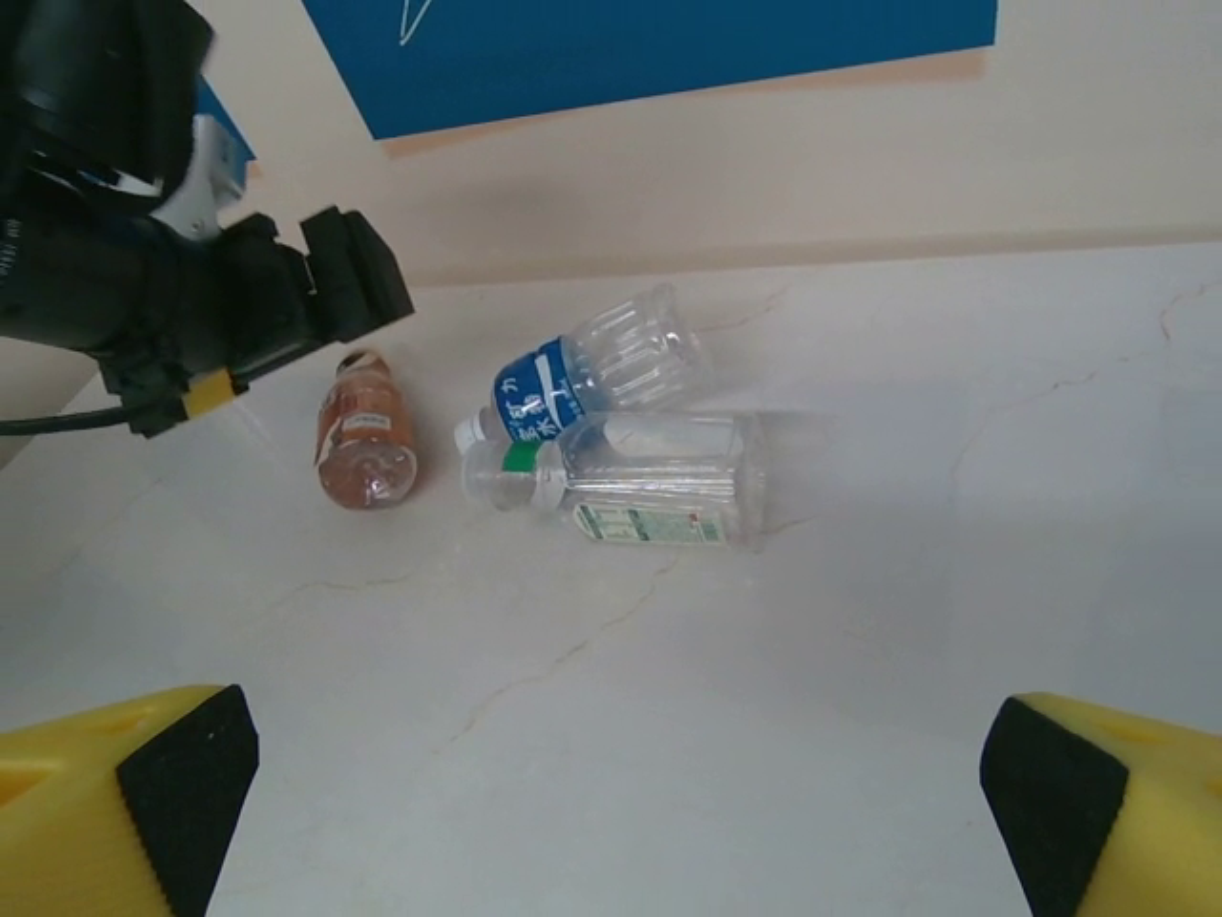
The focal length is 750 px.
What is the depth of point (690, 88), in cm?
45.7
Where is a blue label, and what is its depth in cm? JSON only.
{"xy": [537, 402], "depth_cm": 42.2}
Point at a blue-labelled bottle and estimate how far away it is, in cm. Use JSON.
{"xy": [634, 358], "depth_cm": 41.4}
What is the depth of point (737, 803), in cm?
30.0
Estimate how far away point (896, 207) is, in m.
0.474
